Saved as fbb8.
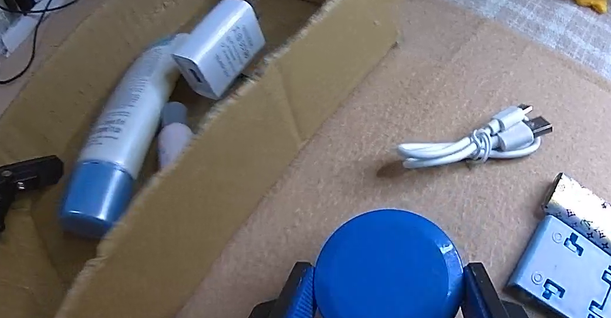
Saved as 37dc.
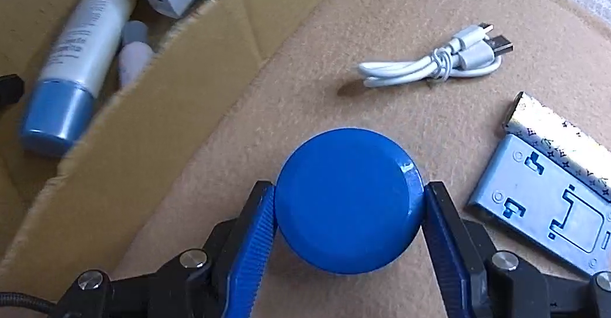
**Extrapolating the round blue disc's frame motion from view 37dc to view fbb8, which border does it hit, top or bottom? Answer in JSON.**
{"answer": "bottom"}

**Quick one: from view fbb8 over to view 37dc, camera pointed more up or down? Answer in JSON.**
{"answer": "down"}

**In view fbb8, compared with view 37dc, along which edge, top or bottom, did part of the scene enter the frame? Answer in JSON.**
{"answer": "top"}

